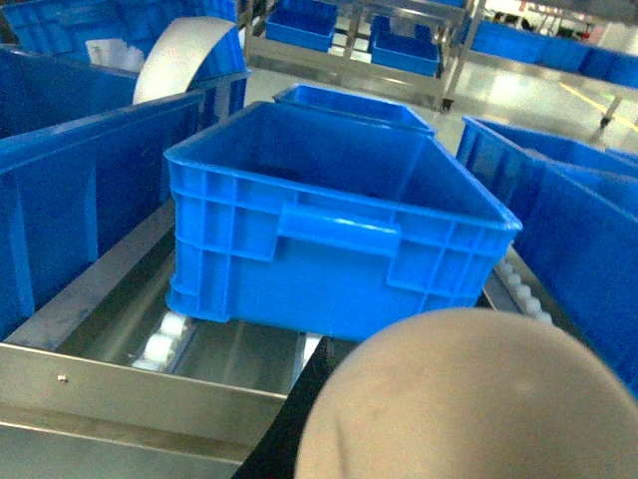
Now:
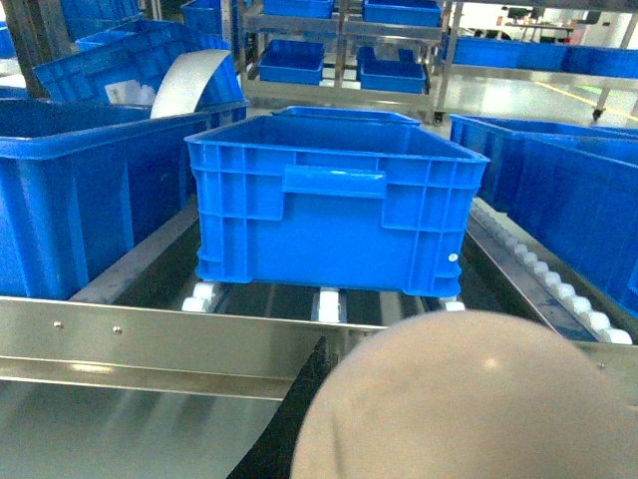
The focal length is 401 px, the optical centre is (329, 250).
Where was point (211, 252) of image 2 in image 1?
[186, 283]
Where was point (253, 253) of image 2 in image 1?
[235, 291]
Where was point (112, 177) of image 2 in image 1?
[74, 182]
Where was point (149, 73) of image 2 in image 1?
[138, 34]
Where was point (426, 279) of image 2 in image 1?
hidden
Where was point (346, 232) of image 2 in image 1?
[344, 282]
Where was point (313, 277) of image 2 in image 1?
[301, 324]
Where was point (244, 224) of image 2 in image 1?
[228, 259]
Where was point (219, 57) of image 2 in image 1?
[222, 30]
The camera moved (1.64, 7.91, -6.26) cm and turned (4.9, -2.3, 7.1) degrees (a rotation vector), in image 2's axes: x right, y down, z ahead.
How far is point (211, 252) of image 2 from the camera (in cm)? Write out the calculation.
In image 1: (186, 283)
Lens distortion: small
Without the rotation = (186, 283) rotated by (-4.9, 2.3, -7.1) degrees = (209, 334)
Shift in y = 334 - 252 = 82 px
Pixels from centre = 334 - 250 = 84 px
Depth = (focal length · move down - pixels from centre · move ahead) / shift = (401 · 7.91 - 84 · (-6.26)) / 82 = (3171.91 - (-525.84)) / 82 = 3697.75 / 82 = 45.1 cm
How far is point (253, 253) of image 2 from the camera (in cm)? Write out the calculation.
In image 1: (235, 291)
Lens distortion: small
Without the rotation = (235, 291) rotated by (-4.9, 2.3, -7.1) degrees = (259, 336)
Shift in y = 336 - 253 = 83 px
Pixels from centre = 336 - 250 = 86 px
Depth = (focal length · move down - pixels from centre · move ahead) / shift = (401 · 7.91 - 86 · (-6.26)) / 83 = (3171.91 - (-538.36)) / 83 = 3710.27 / 83 = 44.7 cm
